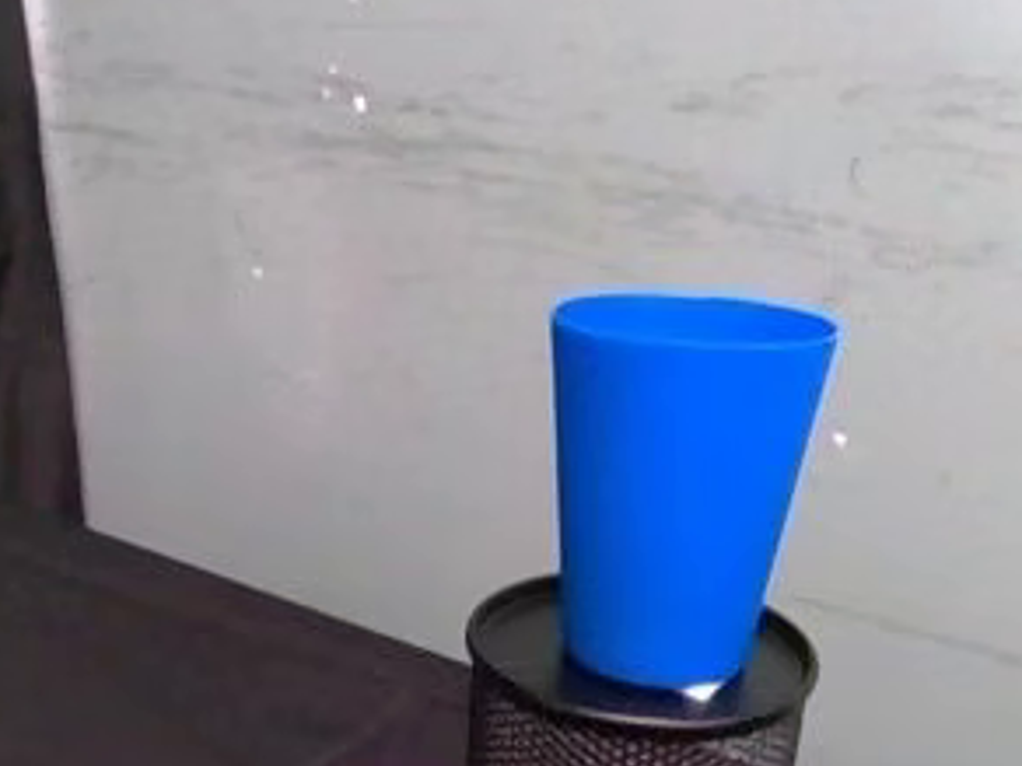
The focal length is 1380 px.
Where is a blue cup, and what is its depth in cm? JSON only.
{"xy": [687, 400], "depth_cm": 28.6}
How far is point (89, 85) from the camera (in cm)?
98.9
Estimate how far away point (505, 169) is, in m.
0.778
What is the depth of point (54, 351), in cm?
107.6
